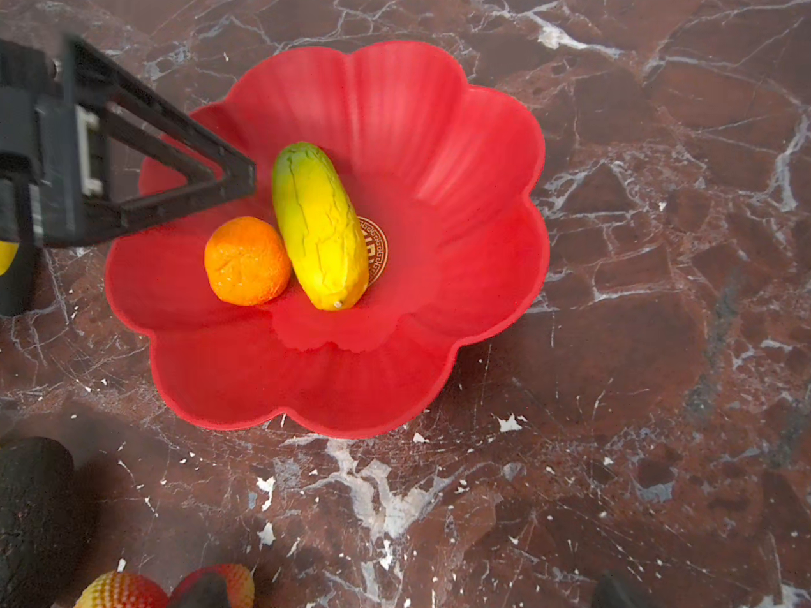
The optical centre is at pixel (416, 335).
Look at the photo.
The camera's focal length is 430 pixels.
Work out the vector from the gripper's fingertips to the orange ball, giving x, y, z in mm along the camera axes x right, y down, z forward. (-92, -97, 161)
